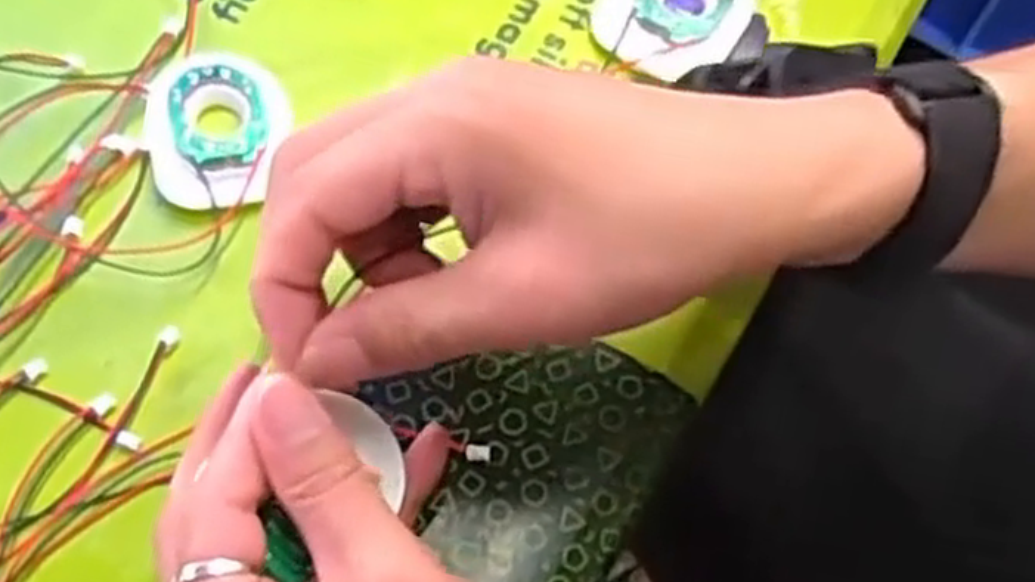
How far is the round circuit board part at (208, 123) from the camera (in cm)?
38.0
